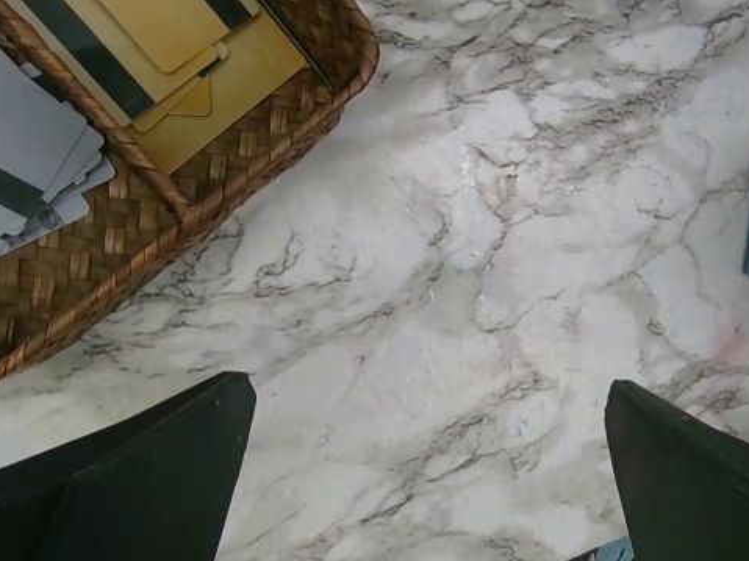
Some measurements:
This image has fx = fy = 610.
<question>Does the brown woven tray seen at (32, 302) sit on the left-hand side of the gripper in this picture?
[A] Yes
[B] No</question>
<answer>[A]</answer>
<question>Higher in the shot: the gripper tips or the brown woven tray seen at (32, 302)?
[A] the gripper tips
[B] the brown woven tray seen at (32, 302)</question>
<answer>[B]</answer>
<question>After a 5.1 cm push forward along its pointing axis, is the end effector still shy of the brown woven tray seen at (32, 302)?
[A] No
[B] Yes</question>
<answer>[B]</answer>
